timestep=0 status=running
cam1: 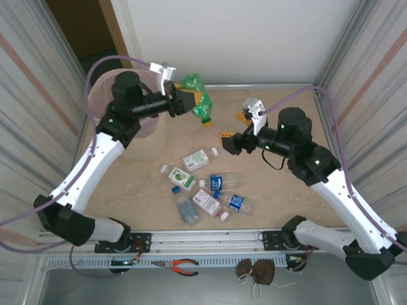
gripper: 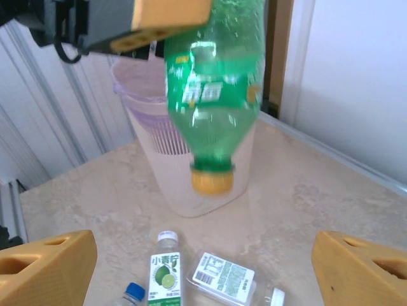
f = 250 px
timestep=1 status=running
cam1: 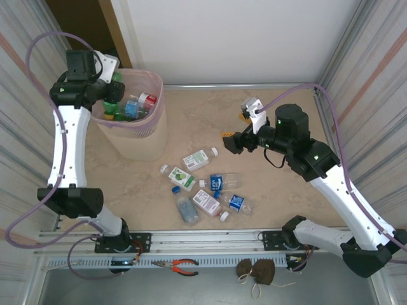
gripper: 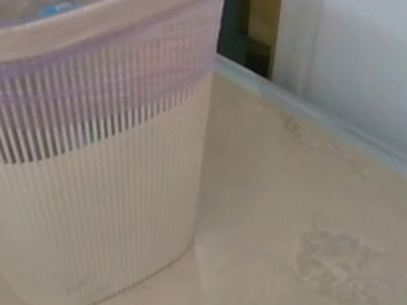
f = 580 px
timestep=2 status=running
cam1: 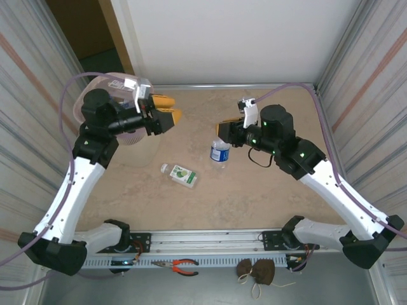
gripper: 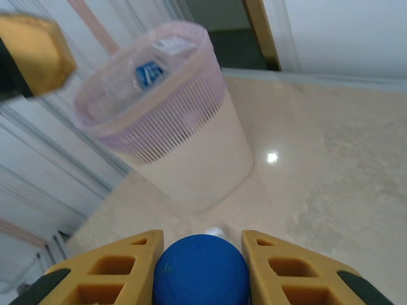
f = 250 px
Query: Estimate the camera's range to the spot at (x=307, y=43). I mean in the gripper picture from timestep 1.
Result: The spot at (x=307, y=43) sits about 0.842 m away.
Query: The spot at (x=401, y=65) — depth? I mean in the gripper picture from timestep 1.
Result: About 0.746 m.
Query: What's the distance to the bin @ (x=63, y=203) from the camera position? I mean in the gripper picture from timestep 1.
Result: 0.432 m, roughly.
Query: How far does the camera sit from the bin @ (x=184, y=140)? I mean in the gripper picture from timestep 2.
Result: It's 0.394 m away.
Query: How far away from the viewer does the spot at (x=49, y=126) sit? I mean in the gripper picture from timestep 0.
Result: Looks like 0.696 m.
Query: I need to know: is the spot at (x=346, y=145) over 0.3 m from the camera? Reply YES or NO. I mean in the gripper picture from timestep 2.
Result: YES
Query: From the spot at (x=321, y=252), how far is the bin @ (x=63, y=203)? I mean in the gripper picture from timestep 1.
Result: ~0.282 m
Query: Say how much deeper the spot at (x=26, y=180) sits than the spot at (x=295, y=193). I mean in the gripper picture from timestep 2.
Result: Looks like 0.164 m.
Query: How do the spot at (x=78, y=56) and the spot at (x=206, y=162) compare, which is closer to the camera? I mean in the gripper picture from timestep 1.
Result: It looks like the spot at (x=78, y=56) is nearer.
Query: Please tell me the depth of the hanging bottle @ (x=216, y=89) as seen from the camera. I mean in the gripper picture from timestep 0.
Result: It's roughly 0.139 m from the lens.
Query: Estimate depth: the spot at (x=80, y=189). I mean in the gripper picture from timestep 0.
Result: Maybe 0.656 m.
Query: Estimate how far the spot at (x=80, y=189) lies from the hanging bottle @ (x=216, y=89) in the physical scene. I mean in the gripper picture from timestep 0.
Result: About 0.627 m.
